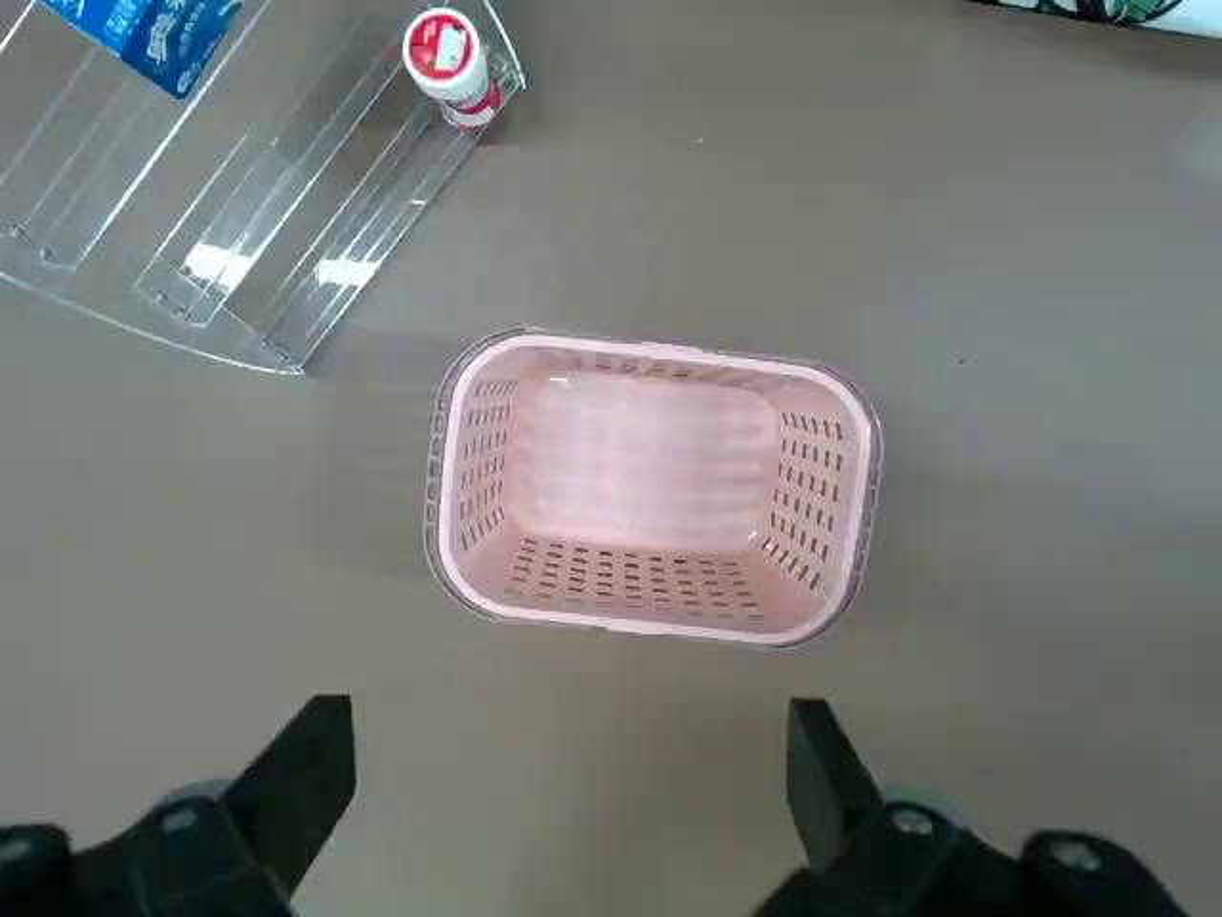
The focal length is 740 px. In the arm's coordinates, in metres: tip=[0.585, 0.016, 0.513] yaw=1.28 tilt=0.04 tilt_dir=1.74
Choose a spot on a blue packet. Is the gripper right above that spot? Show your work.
Blue packet: pixel (157, 29)
Where the gripper would land: (592, 464)
Offset right in the picture ≈ -0.226 m
Offset up in the picture ≈ 0.257 m
Picture right, in the arm's axes = (cos(yaw), sin(yaw)) = (cos(1.28), sin(1.28)) = (0.287, 0.958)
Picture up, in the arm's axes = (-sin(yaw), cos(yaw)) = (-0.958, 0.287)
Move = offset right * picture right + offset up * picture up = -0.226 * (0.287, 0.958) + 0.257 * (-0.958, 0.287) = (-0.311, -0.143) m
Target = tip + move = (0.585, 0.016) + (-0.311, -0.143) = (0.274, -0.127) m
Length of the move = sqrt((-0.311)^2 + (-0.143)^2) = 0.342 m
Lined up (within 0.02 m)? 0.342 >= 0.02, so no
